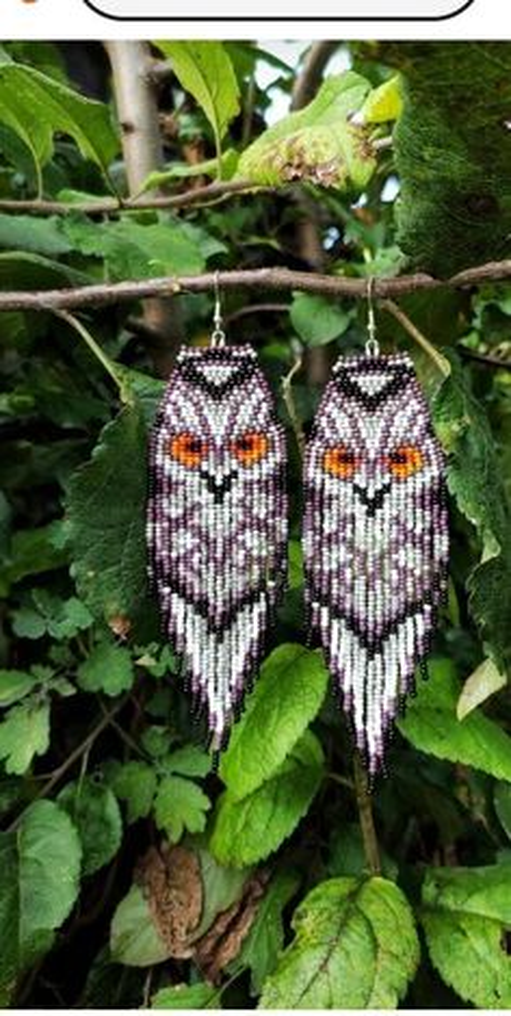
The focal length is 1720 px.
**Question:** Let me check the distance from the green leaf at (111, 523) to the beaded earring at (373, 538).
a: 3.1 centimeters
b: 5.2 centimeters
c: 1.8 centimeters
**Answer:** b

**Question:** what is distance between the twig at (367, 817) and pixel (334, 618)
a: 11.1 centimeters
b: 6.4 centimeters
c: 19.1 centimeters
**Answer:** b

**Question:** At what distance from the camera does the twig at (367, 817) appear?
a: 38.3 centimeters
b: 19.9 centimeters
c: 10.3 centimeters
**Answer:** a

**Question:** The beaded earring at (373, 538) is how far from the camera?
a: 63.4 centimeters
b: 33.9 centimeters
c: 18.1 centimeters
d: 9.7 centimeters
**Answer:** b

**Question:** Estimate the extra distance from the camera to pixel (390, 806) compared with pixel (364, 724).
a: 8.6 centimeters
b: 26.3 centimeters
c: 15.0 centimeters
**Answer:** a

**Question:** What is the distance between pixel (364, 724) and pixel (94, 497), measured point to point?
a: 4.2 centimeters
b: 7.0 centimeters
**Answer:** b

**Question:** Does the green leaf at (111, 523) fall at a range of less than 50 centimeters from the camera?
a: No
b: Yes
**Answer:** b

